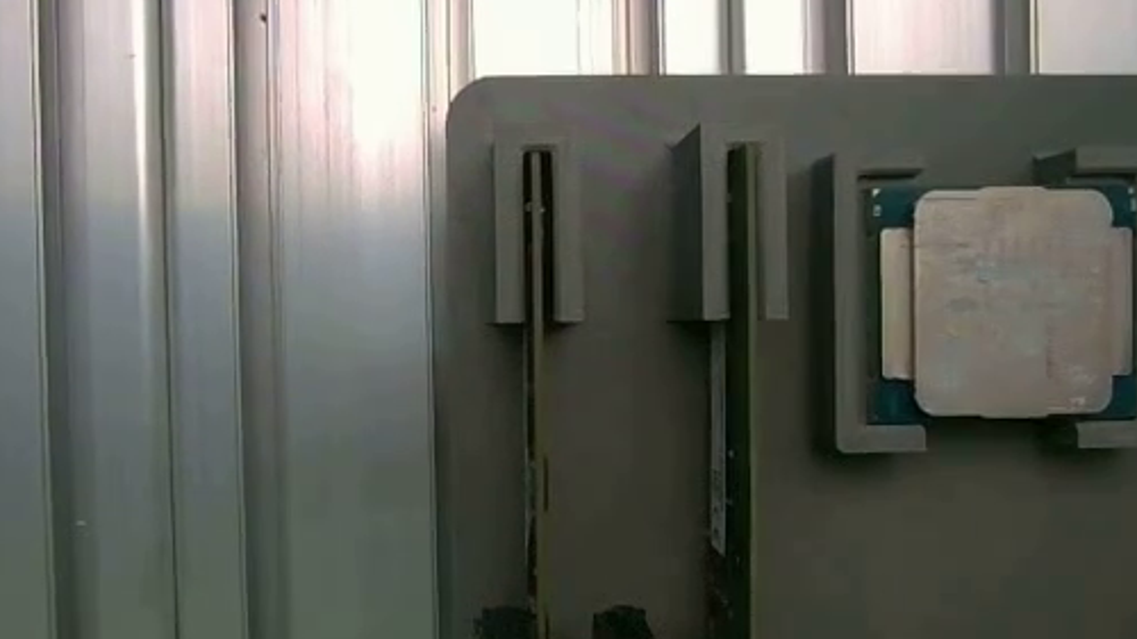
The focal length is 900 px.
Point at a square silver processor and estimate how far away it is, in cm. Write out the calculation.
Location: (1019, 319)
Edges: (1014, 416), (1023, 186)
Span in the image = sqrt((1023 - 1014)^2 + (416 - 186)^2) = 230 px
Physical span: about 4.3 cm
Distance from the camera = focal length * physical span / span in the image = 900 * 4.3 / 230 = 16.8 cm
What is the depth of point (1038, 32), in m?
0.188
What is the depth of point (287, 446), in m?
0.185
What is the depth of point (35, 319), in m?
0.183
